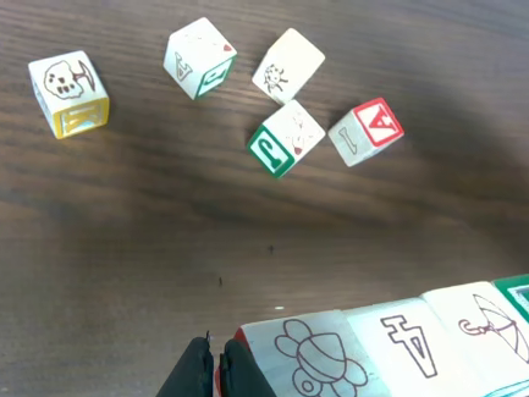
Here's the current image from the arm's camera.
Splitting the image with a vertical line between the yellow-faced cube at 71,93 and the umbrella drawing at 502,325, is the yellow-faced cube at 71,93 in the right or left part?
Left
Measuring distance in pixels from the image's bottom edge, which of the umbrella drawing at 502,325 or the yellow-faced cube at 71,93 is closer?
The umbrella drawing
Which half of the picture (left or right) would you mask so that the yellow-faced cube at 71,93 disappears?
Left
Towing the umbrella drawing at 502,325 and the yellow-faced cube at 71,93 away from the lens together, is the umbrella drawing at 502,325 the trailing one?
Yes
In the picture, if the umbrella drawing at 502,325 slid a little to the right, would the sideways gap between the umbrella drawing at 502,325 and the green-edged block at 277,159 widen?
Yes
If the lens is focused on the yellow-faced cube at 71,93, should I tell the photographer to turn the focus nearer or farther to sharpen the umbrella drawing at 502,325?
Nearer
